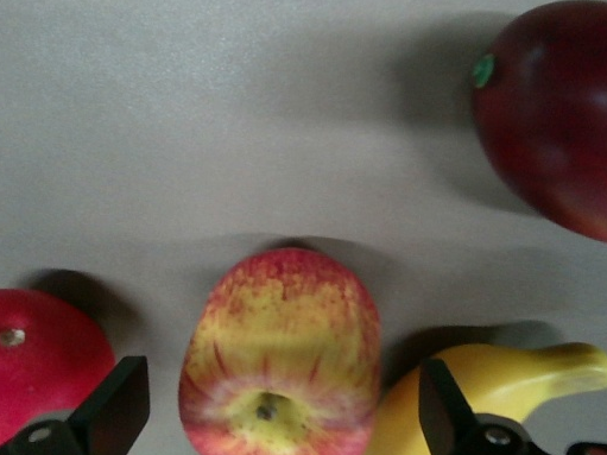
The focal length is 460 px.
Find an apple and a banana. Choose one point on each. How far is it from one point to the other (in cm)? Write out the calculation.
Apple: at (280, 375), depth ≈ 13.1 cm
Banana: at (505, 381), depth ≈ 16.7 cm
Gap in the image plane ≈ 8.1 cm
Depth gap = 16.7 - 13.1 = 3.6 cm
Total distance = √(gap in the image plane² + depth gap²) = √(8.1² + 3.6²) = 8.9 cm
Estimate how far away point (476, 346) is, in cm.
18.2
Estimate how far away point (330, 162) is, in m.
0.175
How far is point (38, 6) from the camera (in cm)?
16.7
